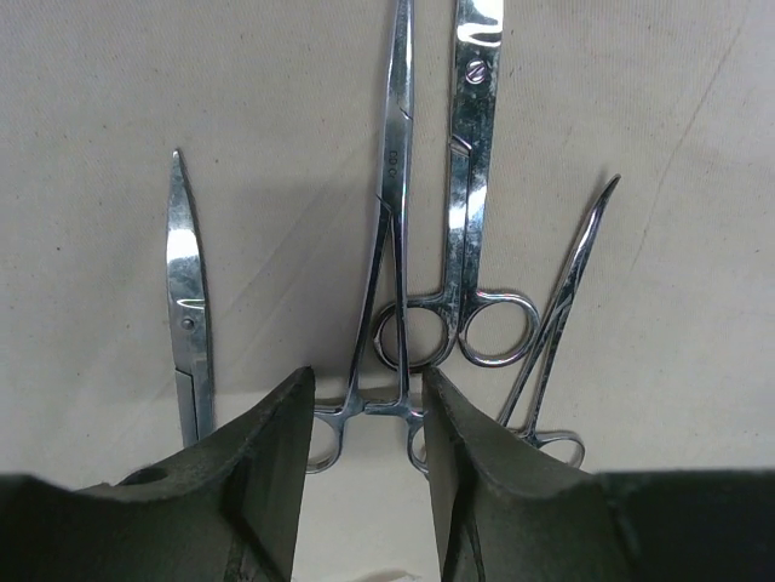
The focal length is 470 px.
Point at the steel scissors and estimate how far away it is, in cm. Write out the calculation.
Pixel: (187, 290)
Endpoints: (167, 299), (206, 296)
Size in pixels = √((206 - 167)² + (299 - 296)²) = 39 px
True size ≈ 1.1 cm
Depth = focal length × true size / size in pixels = 470 × 1.1 / 39 = 13.3 cm
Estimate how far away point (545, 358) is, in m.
0.16
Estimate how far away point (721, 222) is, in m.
0.14
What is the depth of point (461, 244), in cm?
13.2
